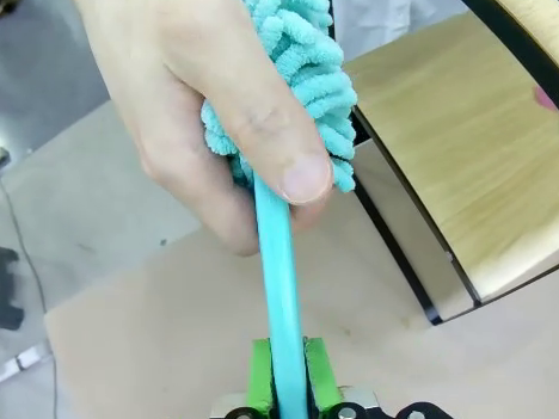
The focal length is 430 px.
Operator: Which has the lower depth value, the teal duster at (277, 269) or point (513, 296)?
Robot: The teal duster at (277, 269)
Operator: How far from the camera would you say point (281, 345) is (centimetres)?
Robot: 12.0cm
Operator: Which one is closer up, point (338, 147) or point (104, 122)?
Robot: Point (338, 147)
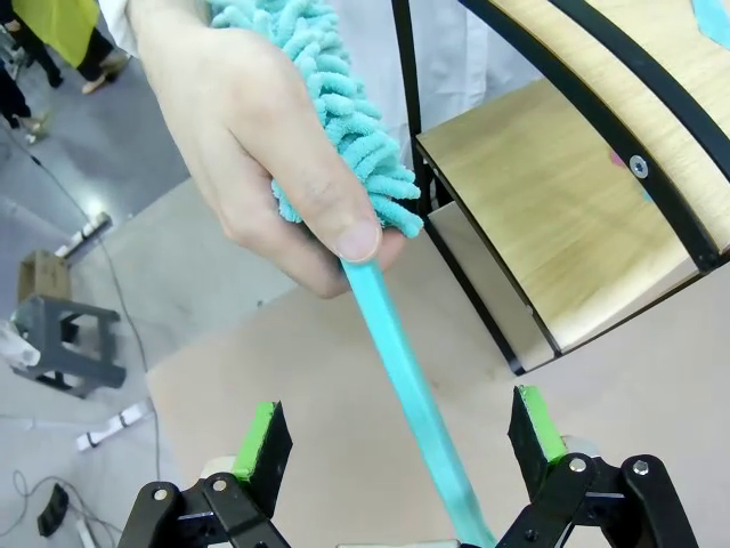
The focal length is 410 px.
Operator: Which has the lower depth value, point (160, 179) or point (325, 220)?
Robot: Point (325, 220)
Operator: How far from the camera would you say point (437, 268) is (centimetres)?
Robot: 45.3cm
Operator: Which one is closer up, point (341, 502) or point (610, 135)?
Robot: Point (610, 135)
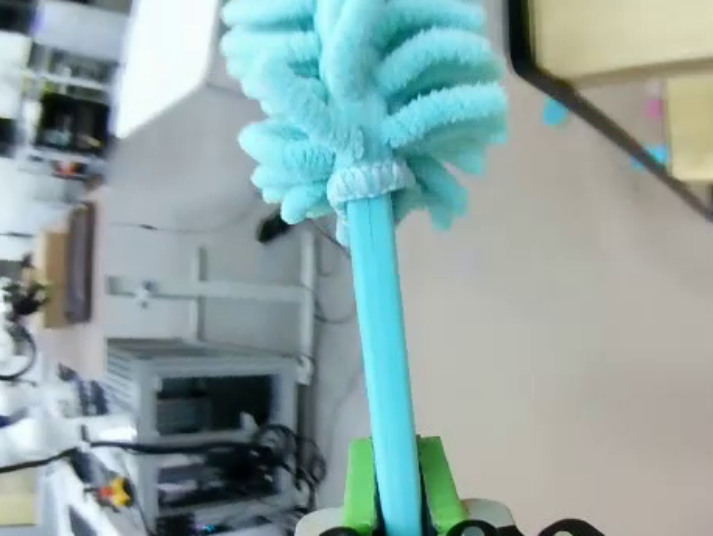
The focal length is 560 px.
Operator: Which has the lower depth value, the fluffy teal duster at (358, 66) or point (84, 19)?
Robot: The fluffy teal duster at (358, 66)
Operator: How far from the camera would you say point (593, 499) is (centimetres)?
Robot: 49.7cm
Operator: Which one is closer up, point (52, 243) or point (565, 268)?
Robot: Point (565, 268)
